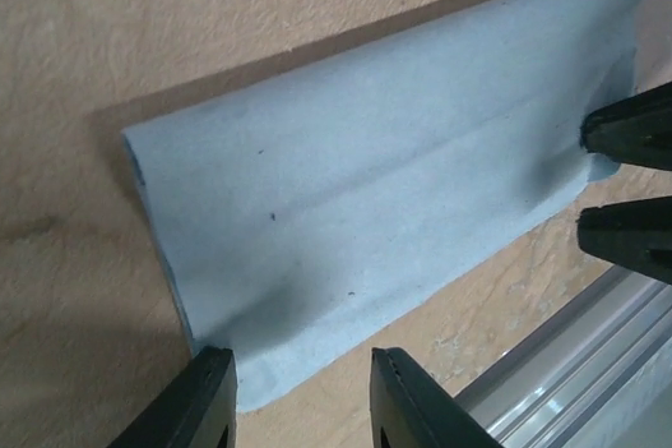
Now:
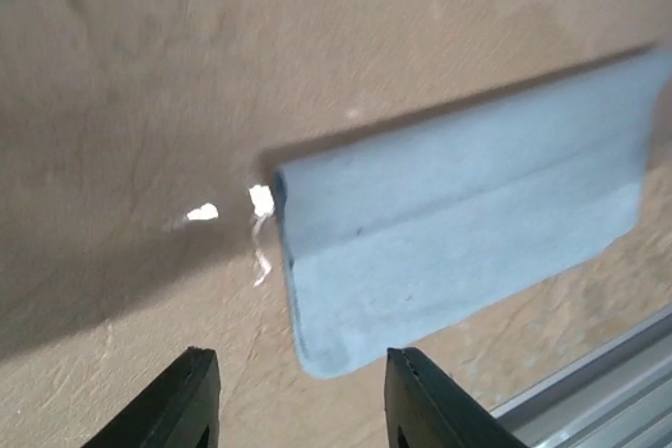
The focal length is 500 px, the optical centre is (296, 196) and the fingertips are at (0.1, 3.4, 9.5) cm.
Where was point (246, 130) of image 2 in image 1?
[136, 68]
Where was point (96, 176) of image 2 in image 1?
out of view
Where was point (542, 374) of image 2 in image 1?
[523, 335]
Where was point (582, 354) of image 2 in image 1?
[562, 306]
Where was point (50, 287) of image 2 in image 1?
out of view
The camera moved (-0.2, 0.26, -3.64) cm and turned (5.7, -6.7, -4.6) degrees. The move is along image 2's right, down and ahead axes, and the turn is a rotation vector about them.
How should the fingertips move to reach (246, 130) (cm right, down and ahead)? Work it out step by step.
In image 1: (136, 68)
Lens distortion: small
Corrected for the turn = (136, 68) rotated by (-5.7, 6.7, 4.6) degrees = (209, 113)
Disparity in x = 209 - 246 = -37 px
Pixels from centre = 209 - 296 = -87 px
Depth = (focal length × move right - pixels from centre × move ahead) / disparity = (500 × (-0.2) - (-87) × (-3.64)) / (-37) = (-100 - 316.68) / (-37) = -416.68 / (-37) = 11.3 cm
Right of the camera = (x - centre x) × depth / focal length = (246 - 296) × 11.3 / 500 = -1.1 cm
Down from the camera = (y - centre y) × depth / focal length = (130 - 196) × 11.3 / 500 = -1.5 cm
Offset = (right, down, depth) - fingertips = (-1.1, -1.5, 11.3) - (0.1, 3.4, 9.5) = (-1.2, -4.9, 1.8) cm
If I closed now, would that point be between the fingertips? no
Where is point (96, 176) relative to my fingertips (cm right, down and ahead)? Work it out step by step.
In image 1: out of view, so can't triangulate
Estimated depth ≈ 9.8 cm
Right of the camera = (x - centre x) × depth / focal length = (96 - 296) × 9.8 / 500 = -3.9 cm
Down from the camera = (y - centre y) × depth / focal length = (176 - 196) × 9.8 / 500 = -0.4 cm
Offset = (right, down, depth) - fingertips = (-3.9, -0.4, 9.8) - (0.1, 3.4, 9.5) = (-4.0, -3.8, 0.3) cm
If I closed now, would that point be between the fingertips? no
